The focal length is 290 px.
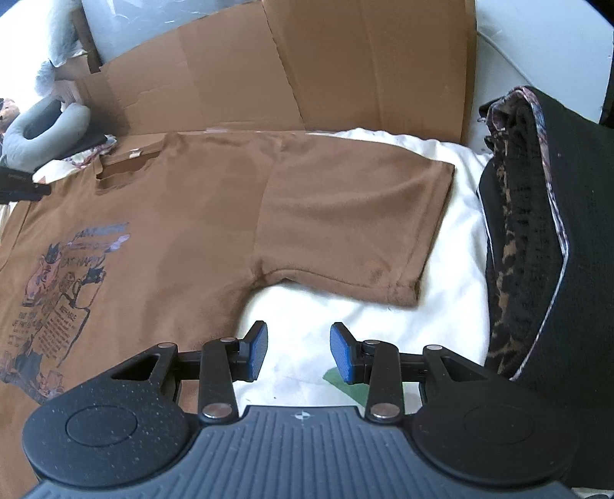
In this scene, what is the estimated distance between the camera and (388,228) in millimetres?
228

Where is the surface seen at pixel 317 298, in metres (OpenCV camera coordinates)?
(0.009, 0.027, 0.205)

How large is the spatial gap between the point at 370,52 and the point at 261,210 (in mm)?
218

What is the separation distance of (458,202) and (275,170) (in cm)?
19.3

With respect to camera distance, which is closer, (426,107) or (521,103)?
(521,103)

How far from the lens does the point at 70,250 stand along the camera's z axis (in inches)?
11.57

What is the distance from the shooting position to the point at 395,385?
0.067m

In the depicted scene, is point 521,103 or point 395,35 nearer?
point 521,103

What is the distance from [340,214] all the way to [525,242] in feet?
0.504

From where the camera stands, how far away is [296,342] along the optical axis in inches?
7.46

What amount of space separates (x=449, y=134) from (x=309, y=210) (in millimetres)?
217

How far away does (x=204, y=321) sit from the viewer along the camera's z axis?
0.201 m

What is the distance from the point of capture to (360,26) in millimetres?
223

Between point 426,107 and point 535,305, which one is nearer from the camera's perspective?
point 535,305

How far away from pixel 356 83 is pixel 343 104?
4.1cm

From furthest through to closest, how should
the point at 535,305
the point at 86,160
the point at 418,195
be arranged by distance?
1. the point at 86,160
2. the point at 418,195
3. the point at 535,305

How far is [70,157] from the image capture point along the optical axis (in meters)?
0.458

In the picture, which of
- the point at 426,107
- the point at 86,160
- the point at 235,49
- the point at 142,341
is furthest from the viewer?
the point at 86,160

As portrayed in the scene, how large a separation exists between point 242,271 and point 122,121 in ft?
2.168

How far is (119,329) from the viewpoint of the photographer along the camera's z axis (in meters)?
0.210

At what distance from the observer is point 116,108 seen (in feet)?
1.746

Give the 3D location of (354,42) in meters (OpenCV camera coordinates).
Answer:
(0.055, -0.243, 0.245)

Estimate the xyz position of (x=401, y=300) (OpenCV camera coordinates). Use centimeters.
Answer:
(6.4, 2.6, 18.1)
